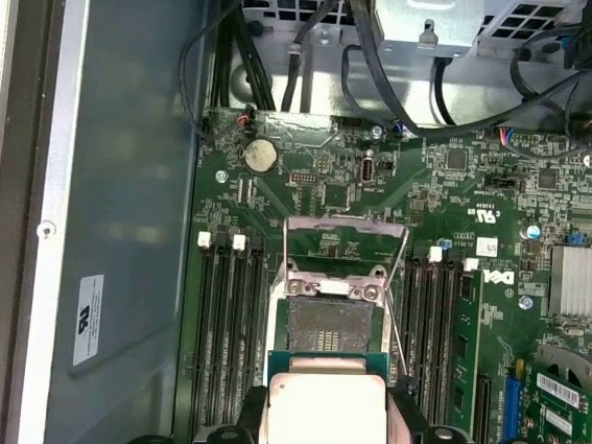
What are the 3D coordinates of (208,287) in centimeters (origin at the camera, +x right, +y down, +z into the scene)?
(-5.4, 4.0, 25.5)

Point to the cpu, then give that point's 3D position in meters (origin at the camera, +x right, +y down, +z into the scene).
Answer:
(321, 424), at (0.009, 0.074, 0.148)

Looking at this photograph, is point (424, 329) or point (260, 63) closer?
point (424, 329)

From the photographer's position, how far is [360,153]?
26.1 centimetres

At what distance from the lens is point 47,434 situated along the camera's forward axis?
126 millimetres

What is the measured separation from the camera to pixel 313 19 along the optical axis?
26.1 centimetres

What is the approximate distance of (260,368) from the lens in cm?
25.4

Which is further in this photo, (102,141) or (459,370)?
(459,370)

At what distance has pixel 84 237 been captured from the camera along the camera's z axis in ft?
0.453

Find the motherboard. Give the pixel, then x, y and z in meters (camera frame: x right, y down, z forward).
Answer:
(462, 183), at (0.105, -0.024, 0.259)

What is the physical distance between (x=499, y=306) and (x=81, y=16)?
0.257 m

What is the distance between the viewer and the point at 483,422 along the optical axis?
0.809 ft

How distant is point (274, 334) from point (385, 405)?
115 millimetres

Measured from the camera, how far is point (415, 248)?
252 mm

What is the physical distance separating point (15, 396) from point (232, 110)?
199mm

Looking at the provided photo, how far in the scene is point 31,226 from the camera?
10.9 centimetres

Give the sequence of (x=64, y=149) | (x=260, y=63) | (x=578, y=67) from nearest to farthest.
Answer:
(x=64, y=149)
(x=578, y=67)
(x=260, y=63)

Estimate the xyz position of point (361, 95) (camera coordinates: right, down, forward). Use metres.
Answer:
(0.044, -0.085, 0.278)

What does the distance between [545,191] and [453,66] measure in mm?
102
